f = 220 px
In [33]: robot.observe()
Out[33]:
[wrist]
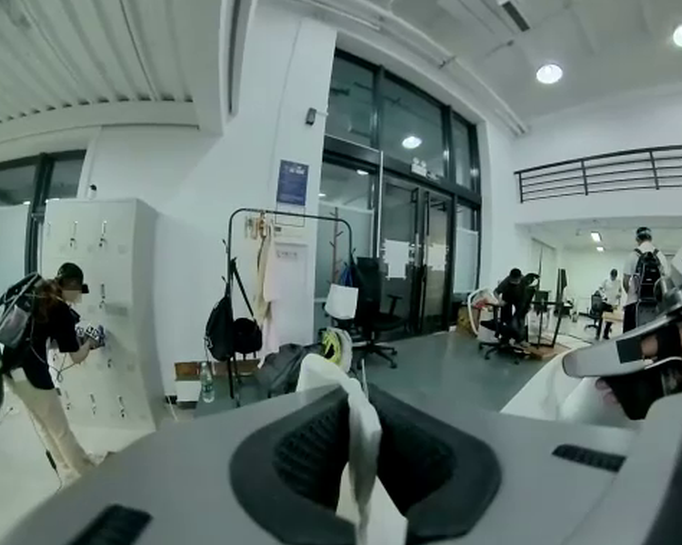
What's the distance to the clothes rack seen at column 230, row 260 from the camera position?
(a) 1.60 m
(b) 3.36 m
a
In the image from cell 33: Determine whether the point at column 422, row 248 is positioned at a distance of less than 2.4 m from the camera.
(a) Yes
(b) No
b
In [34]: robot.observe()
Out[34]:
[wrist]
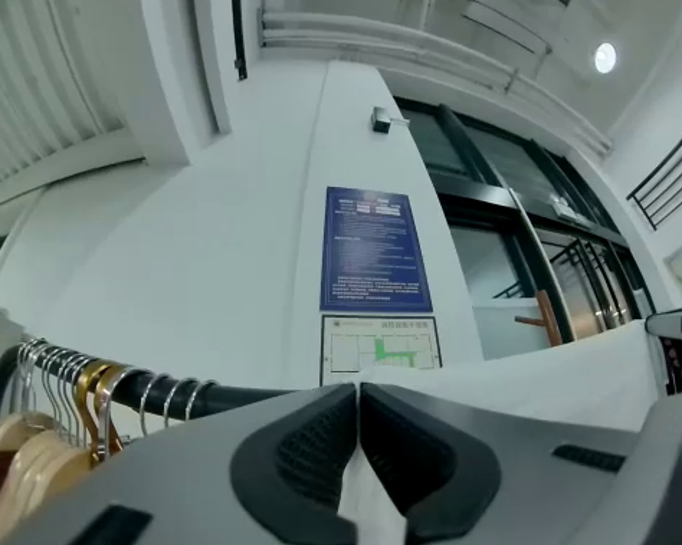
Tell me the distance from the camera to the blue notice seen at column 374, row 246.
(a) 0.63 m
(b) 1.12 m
a
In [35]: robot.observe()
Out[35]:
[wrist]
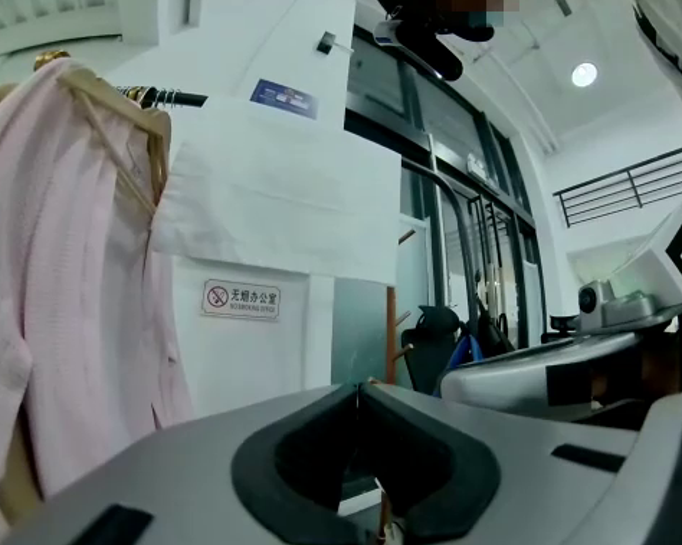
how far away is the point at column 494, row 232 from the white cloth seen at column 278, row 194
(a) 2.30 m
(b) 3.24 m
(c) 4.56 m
a
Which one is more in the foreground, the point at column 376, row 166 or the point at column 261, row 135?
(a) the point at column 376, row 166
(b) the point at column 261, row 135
b
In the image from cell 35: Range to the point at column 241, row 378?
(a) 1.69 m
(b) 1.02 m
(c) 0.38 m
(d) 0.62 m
d
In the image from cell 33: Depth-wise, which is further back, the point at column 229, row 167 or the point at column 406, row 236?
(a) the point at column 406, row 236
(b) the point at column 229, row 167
a
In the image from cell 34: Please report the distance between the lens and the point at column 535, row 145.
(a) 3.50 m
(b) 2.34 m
b
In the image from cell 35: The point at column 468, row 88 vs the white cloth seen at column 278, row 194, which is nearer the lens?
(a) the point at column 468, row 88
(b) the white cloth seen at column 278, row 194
b
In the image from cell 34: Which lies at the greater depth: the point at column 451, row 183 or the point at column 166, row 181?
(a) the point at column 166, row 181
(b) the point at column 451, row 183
b
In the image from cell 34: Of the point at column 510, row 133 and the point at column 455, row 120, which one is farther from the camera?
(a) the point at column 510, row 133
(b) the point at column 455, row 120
a
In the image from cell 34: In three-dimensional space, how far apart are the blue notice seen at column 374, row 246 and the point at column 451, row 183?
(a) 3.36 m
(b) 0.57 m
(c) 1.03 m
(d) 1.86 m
c
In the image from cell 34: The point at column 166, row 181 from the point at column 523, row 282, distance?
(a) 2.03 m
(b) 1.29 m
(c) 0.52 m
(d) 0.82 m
a
